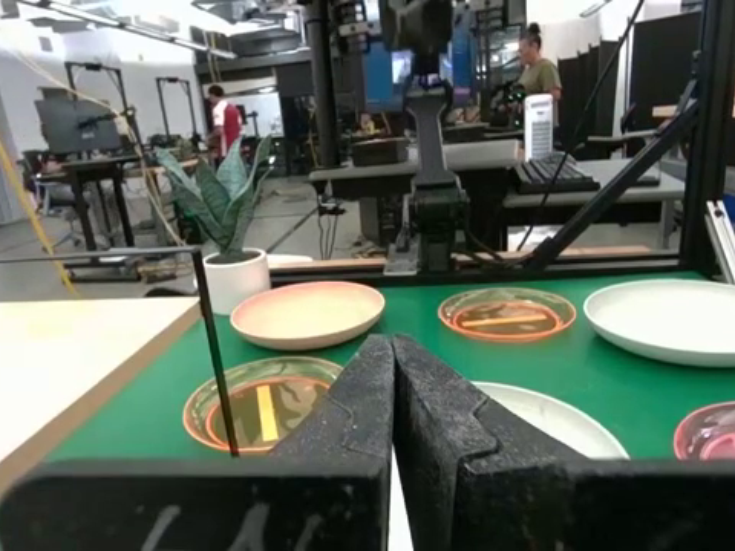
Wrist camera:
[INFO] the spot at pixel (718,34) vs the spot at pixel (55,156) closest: The spot at pixel (718,34)
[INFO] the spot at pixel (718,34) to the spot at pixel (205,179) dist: 2.3ft
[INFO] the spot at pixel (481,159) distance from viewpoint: 3.6ft
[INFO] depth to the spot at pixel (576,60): 13.2ft
